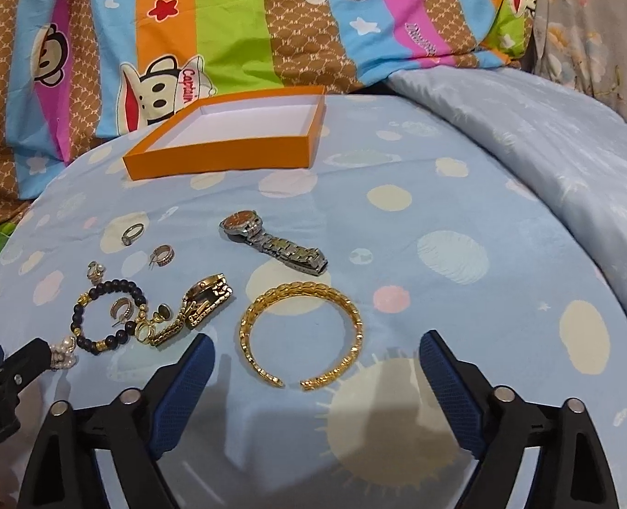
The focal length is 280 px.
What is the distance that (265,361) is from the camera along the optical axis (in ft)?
0.43

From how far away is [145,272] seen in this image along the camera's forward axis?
17.6 cm

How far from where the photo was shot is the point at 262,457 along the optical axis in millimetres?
99

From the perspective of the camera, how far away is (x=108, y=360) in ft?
0.42

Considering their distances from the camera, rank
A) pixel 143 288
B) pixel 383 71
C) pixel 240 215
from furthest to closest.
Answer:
1. pixel 383 71
2. pixel 240 215
3. pixel 143 288

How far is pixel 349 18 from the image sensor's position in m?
0.46

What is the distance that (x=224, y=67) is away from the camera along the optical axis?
1.509 ft

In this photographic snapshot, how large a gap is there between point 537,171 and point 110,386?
1.218ft

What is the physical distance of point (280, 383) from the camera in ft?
0.39

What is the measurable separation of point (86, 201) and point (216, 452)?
323 millimetres

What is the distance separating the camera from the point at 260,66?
0.47 meters

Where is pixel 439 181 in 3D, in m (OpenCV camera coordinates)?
(0.111, -0.065, 0.230)

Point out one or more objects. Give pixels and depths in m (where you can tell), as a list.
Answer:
- gold bangle (300, 336)
- gold watch (199, 309): 0.145 m
- pale blue duvet (570, 173)
- dark bead bracelet (107, 315)
- empty orange box (224, 154): 0.245 m
- silver watch (275, 244): 0.179 m

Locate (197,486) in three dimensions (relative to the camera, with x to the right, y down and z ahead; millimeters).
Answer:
(-52, 102, 87)

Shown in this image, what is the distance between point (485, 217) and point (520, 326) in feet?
0.31

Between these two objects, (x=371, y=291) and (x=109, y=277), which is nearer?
(x=371, y=291)

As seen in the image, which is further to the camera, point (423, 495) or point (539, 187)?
point (539, 187)

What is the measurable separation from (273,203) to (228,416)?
155 millimetres
